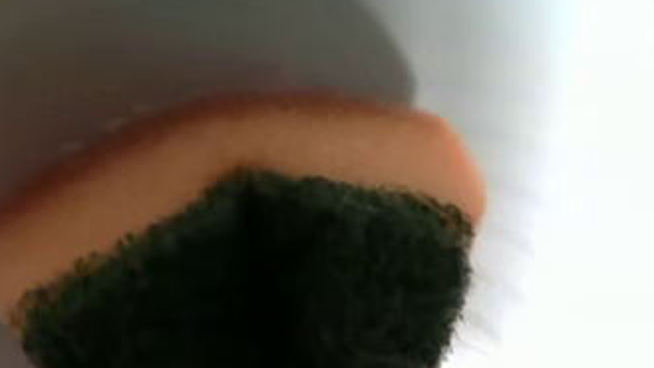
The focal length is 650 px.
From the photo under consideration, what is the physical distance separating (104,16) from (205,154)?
0.070 feet

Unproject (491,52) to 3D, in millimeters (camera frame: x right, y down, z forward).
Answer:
(23, -19, 94)

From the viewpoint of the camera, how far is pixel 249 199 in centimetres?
7.8

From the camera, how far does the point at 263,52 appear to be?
0.09 metres

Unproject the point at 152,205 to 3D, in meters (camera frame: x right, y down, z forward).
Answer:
(-0.021, 0.003, 0.077)

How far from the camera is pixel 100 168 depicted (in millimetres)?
78

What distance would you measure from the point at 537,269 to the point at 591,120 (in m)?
0.03

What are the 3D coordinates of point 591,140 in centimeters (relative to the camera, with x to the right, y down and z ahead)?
(4.1, -0.7, 10.3)

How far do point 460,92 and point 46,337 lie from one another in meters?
0.06

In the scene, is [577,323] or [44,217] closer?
[44,217]

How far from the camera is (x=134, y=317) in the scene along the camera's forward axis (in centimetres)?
7.7

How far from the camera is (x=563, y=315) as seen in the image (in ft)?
0.36

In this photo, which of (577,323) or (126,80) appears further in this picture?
(577,323)

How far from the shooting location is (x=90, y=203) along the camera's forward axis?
7.7 centimetres

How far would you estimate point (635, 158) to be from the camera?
0.348 ft

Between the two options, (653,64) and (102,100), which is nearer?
(102,100)

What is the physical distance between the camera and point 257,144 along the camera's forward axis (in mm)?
79

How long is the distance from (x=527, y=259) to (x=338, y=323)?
41 millimetres

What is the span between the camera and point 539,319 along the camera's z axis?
0.353 ft

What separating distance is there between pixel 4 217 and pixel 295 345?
0.04 meters
